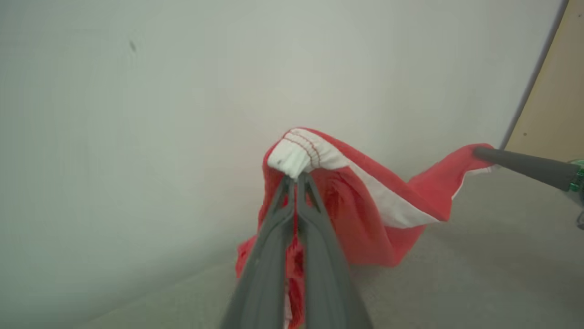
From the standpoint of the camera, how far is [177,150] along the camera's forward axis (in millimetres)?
297

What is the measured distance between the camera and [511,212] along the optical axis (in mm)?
425

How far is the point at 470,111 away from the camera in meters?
0.669

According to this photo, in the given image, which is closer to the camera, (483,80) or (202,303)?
(202,303)

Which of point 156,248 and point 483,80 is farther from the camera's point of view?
point 483,80

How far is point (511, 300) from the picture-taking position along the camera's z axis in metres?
0.251

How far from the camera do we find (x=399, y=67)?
45.3 cm

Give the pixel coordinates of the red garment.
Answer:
(360, 233)

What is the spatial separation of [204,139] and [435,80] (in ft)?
1.811

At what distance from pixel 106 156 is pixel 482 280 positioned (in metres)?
0.497

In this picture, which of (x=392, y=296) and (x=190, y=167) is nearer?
(x=392, y=296)

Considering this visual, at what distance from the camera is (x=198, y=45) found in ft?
0.862

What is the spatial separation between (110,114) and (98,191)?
9.8cm

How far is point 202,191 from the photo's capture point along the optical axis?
33.9cm

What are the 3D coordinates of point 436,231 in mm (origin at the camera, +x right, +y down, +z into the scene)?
(237, 94, 362)

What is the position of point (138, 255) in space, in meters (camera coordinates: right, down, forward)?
(-0.234, 0.121, 0.324)

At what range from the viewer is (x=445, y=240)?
0.345m

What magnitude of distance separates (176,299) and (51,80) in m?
0.273
